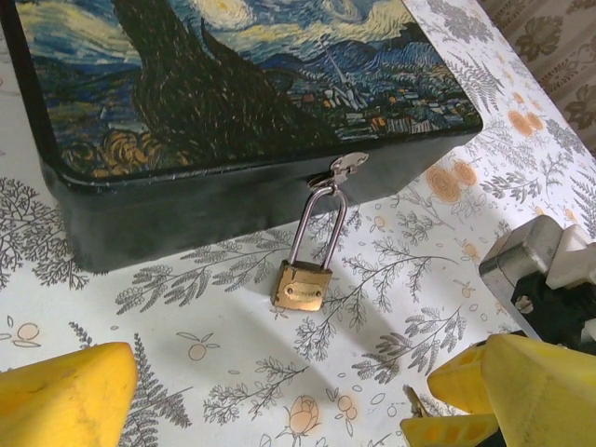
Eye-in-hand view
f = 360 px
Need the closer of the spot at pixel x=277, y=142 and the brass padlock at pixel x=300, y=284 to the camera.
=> the spot at pixel x=277, y=142
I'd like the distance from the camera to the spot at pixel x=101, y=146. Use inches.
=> 4.6in
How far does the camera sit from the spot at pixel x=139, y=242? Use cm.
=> 16.4cm
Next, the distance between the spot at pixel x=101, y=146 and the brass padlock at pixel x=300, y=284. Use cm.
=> 12.1cm
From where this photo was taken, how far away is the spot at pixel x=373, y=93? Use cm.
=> 19.6cm
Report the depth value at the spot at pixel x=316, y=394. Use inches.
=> 7.8in
